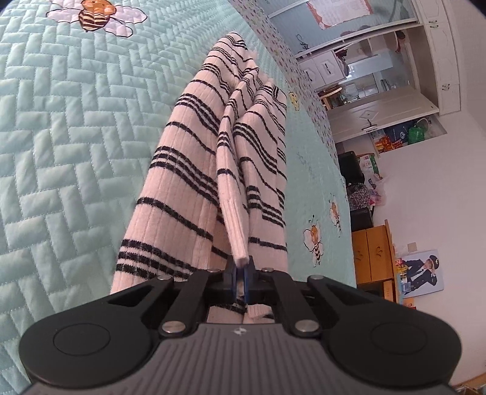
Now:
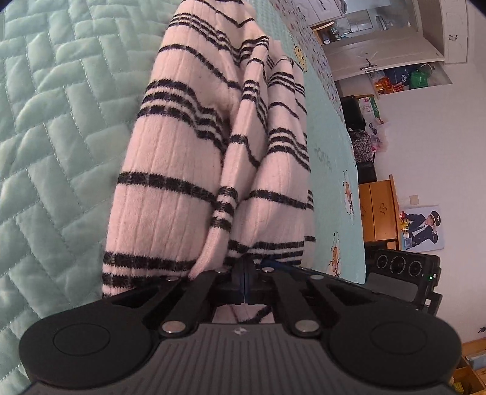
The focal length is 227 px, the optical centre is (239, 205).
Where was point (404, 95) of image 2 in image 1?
[403, 151]
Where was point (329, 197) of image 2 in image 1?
[309, 190]
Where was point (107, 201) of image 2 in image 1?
[185, 88]
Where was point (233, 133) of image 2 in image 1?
[234, 90]
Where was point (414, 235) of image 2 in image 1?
[412, 280]
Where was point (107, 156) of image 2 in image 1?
[187, 78]
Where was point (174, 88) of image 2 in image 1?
[213, 67]
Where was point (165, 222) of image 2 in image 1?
[206, 94]
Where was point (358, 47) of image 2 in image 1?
[361, 110]
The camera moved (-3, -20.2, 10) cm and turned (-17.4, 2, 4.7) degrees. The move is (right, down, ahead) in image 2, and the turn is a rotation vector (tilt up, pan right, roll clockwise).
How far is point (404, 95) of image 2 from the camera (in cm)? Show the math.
In image 1: (403, 151)
Lens distortion: too large to triangulate
Depth by eye: about 178.9 cm
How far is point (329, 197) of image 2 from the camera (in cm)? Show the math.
In image 1: (309, 190)
Lens distortion: too large to triangulate
Depth by eye: about 42.3 cm
